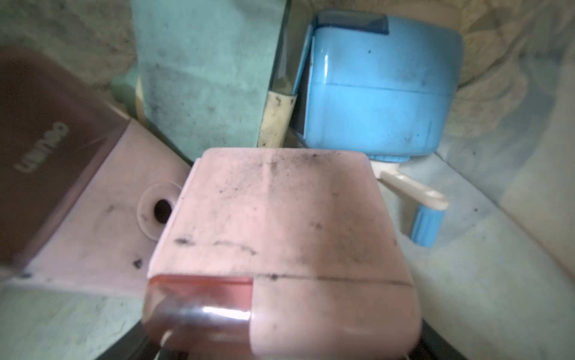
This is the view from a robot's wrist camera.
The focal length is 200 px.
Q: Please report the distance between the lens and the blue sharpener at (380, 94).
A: 9.8 centimeters
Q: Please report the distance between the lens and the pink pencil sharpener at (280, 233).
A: 6.9 centimeters
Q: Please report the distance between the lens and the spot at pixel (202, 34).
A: 8.6 centimeters
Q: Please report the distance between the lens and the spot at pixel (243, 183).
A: 8.3 centimeters
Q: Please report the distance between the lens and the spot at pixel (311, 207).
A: 7.5 centimeters
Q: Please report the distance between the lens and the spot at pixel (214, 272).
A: 6.1 centimeters
